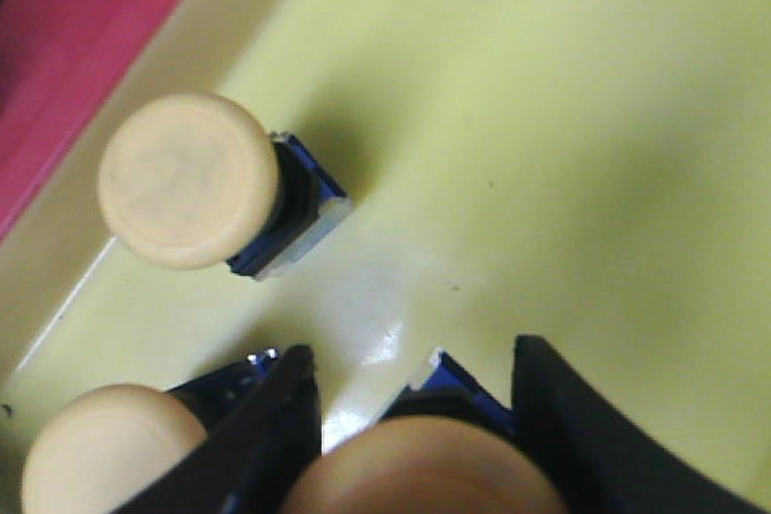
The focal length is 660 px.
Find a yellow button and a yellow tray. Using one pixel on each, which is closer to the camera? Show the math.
Yellow button: pixel (190, 166), depth ~ 14.3 cm
Yellow tray: pixel (569, 106), depth ~ 21.1 cm
Depths: 14.3 < 21.1
Closer: yellow button
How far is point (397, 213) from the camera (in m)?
0.212
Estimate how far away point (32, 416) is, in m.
0.215
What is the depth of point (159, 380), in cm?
21.3
